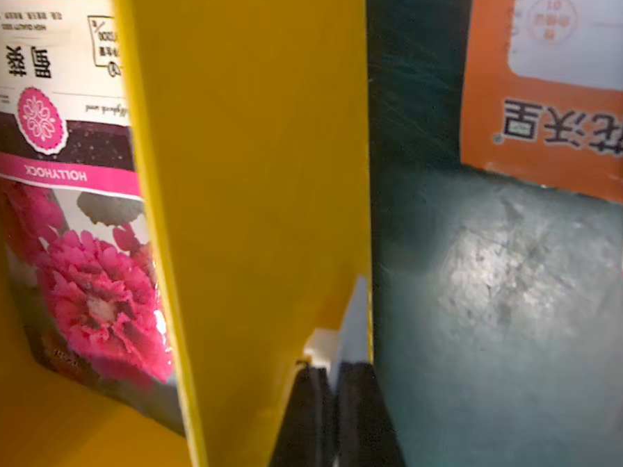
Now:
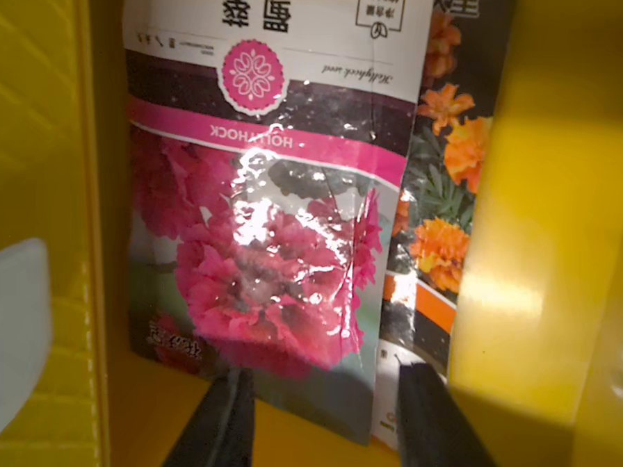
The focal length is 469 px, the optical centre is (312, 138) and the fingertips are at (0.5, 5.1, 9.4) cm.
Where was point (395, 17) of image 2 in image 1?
[119, 56]
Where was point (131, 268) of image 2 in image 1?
[16, 291]
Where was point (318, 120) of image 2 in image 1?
[97, 154]
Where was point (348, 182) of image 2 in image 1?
[135, 208]
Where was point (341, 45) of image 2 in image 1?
[91, 85]
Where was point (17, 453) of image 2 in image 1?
out of view
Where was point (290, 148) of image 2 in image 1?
[84, 181]
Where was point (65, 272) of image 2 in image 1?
out of view
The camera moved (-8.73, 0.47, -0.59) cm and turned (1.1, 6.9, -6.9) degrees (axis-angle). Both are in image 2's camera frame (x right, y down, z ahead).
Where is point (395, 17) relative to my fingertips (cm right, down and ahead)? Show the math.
Match in image 1: (119, 56)
Lens distortion: small
Corrected for the turn = (119, 56) rotated by (-1.1, -6.9, 6.9) degrees = (62, 33)
Parallax in x = 62 - 395 = -333 px
Pixels from centre = 62 - 312 = -250 px
Depth = (focal length * move right - pixels from centre * move ahead) / parallax = (469 * (-8.73) - (-250) * (-0.59)) / (-333) = (-4094.37 - 147.5) / (-333) = -4241.87 / (-333) = 12.7 cm
Right of the camera ~ 2.2 cm
Down from the camera ~ -3.0 cm
Offset = (right, down, depth) - fingertips = (2.2, -3.0, 12.7) - (0.5, 5.1, 9.4) = (1.7, -8.1, 3.3) cm
Between the fingers? no
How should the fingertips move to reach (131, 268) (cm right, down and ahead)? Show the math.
Match in image 1: (16, 291)
Lens distortion: small
Corrected for the turn = (16, 291) rotated by (-1.1, -6.9, 6.9) degrees = (-91, 272)
Parallax in x = -91 - 131 = -222 px
Pixels from centre = -91 - 312 = -403 px
Depth = (focal length * move right - pixels from centre * move ahead) / parallax = (469 * (-8.73) - (-403) * (-0.59)) / (-222) = (-4094.37 - 237.77) / (-222) = -4332.14 / (-222) = 19.5 cm
Right of the camera ~ -7.6 cm
Down from the camera ~ 5.1 cm
Offset = (right, down, depth) - fingertips = (-7.6, 5.1, 19.5) - (0.5, 5.1, 9.4) = (-8.1, 0.0, 10.1) cm
Between the fingers? no
